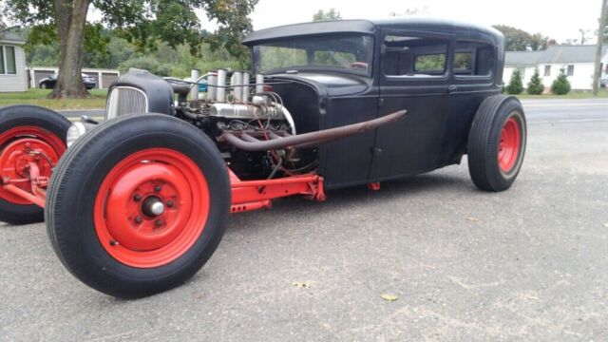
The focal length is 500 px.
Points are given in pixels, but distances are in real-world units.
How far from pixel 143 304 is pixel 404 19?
3.14 m

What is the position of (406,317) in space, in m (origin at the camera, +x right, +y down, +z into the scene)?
(0.51, 0.73, 2.50)

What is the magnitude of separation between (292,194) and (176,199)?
4.18 feet

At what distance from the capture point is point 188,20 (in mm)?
19203

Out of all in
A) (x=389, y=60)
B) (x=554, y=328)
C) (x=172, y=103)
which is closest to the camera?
(x=554, y=328)

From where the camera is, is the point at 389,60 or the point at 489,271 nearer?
the point at 489,271

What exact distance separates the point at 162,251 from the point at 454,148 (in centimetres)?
329

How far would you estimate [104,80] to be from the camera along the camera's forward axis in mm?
45562

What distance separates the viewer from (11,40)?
2609 centimetres

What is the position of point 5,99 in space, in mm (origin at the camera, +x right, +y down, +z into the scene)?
(-10673, -2562, 17844)

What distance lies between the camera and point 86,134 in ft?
8.26

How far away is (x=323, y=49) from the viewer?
4.40 metres

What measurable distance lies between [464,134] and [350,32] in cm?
173

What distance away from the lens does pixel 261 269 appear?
307 cm

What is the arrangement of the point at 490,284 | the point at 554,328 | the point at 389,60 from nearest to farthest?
the point at 554,328 → the point at 490,284 → the point at 389,60

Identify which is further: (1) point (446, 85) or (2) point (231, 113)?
(1) point (446, 85)

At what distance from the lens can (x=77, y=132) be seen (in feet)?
11.2

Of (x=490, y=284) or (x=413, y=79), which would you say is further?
(x=413, y=79)

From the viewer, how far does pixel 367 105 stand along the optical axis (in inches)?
161

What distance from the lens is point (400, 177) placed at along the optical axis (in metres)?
4.63

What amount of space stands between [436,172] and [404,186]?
1.05 meters

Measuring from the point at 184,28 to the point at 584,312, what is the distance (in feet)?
62.6

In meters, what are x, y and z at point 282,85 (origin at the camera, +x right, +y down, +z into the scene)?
(-0.18, -0.71, 4.18)
